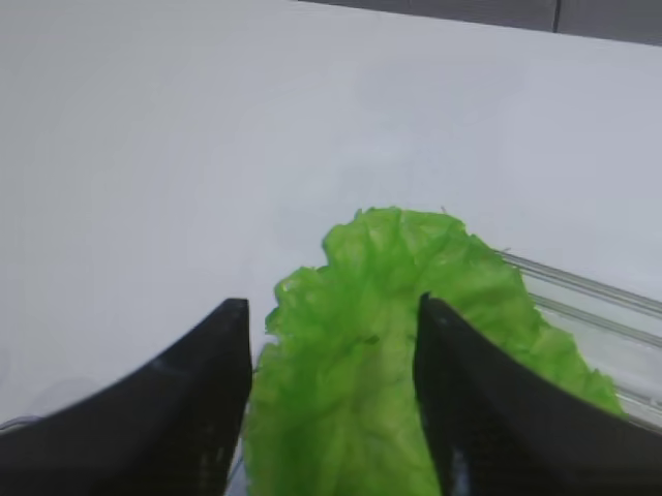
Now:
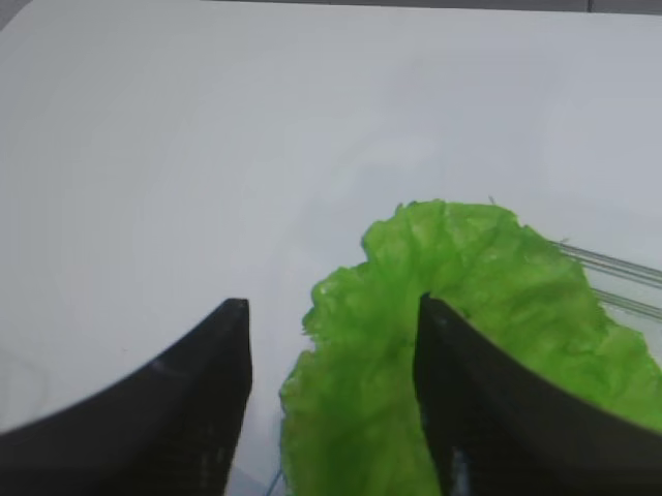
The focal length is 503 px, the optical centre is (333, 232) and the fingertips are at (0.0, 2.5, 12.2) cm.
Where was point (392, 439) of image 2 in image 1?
[344, 430]
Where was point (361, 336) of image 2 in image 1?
[320, 332]
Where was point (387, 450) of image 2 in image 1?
[338, 440]
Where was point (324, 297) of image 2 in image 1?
[286, 294]
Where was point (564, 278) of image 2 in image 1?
[505, 284]
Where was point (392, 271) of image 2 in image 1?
[350, 272]
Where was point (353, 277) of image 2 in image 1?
[313, 276]
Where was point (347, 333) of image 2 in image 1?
[307, 328]
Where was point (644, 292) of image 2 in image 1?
[574, 298]
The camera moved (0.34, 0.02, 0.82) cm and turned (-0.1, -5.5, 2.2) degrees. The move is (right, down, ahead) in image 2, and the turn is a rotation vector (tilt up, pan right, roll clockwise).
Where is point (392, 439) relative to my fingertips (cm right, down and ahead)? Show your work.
Match in image 1: (344, 430)
Lens distortion: small
With the camera's turn undone = (344, 430) rotated by (0.1, 5.5, -2.2) degrees = (400, 429)
Disparity in y = 429 - 439 = -10 px
Pixels from centre = 429 - 232 = 197 px
Depth = (focal length * move down - pixels from centre * move ahead) / disparity = (503 * 0.02 - 197 * 0.82) / (-10) = (10.06 - 161.54) / (-10) = -151.48 / (-10) = 15.1 cm
Right of the camera = (x - centre x) * depth / focal length = (392 - 333) * 15.1 / 503 = 1.8 cm
Down from the camera = (y - centre y) * depth / focal length = (439 - 232) * 15.1 / 503 = 6.2 cm
From the fingertips = (right, down, depth) - fingertips = (1.8, 6.2, 15.1) - (0.0, 2.5, 12.2) = (1.8, 3.7, 2.9) cm
Between the fingers? no
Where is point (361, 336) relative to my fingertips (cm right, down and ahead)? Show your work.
Match in image 1: (320, 332)
Lens distortion: small
With the camera's turn undone = (320, 332) rotated by (0.1, 5.5, -2.2) degrees = (372, 331)
Disparity in x = 372 - 361 = 11 px
Pixels from centre = 372 - 333 = 39 px
Depth = (focal length * move right - pixels from centre * move ahead) / disparity = (503 * 0.34 - 39 * 0.82) / 11 = (171.02 - 31.98) / 11 = 139.04 / 11 = 12.6 cm
Right of the camera = (x - centre x) * depth / focal length = (361 - 333) * 12.6 / 503 = 0.7 cm
Down from the camera = (y - centre y) * depth / focal length = (336 - 232) * 12.6 / 503 = 2.6 cm
From the fingertips = (right, down, depth) - fingertips = (0.7, 2.6, 12.6) - (0.0, 2.5, 12.2) = (0.7, 0.1, 0.4) cm
Between the fingers? yes
